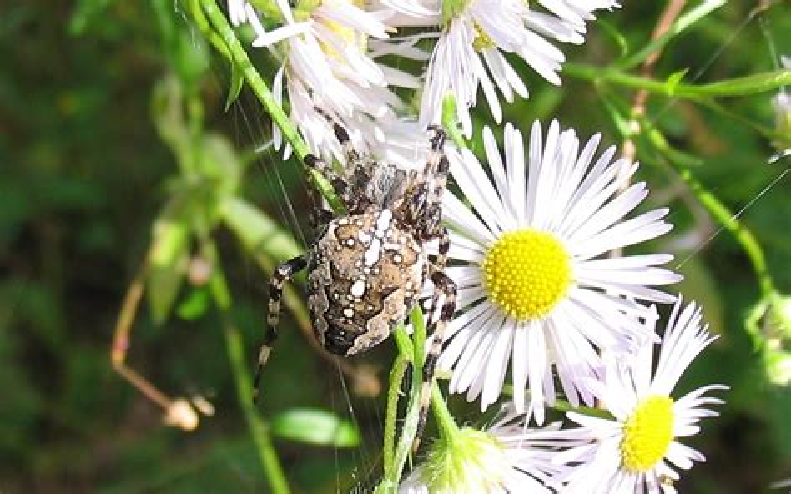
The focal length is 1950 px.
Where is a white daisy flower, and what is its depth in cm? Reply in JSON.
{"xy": [544, 266], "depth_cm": 15.3}
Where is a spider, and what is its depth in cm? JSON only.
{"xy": [374, 259], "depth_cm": 14.6}
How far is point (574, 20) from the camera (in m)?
0.150
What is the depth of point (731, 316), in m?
0.222
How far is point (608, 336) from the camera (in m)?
0.150
